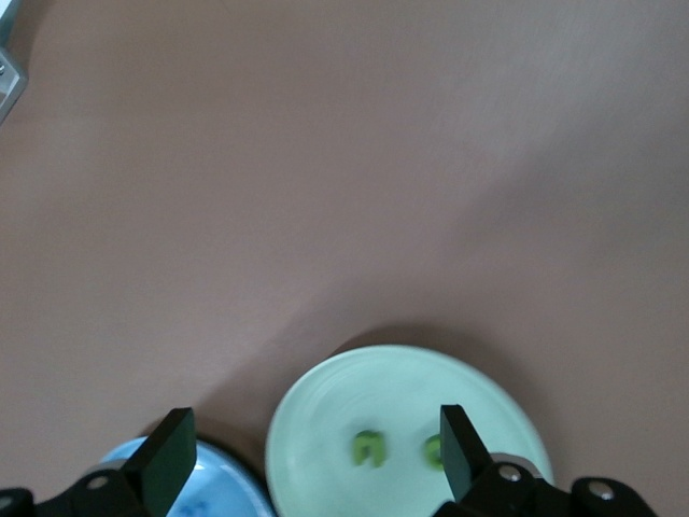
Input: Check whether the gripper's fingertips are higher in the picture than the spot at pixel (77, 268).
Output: No.
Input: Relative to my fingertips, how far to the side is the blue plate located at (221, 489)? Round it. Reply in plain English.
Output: The side-to-side move that centers the gripper on the blue plate located at (221, 489) is 0.10 m left.
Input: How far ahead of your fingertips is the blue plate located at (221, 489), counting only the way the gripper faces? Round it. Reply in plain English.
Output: Along where the gripper points, the separation between its tips and the blue plate located at (221, 489) is 0.18 m.
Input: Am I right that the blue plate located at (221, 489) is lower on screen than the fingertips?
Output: Yes.
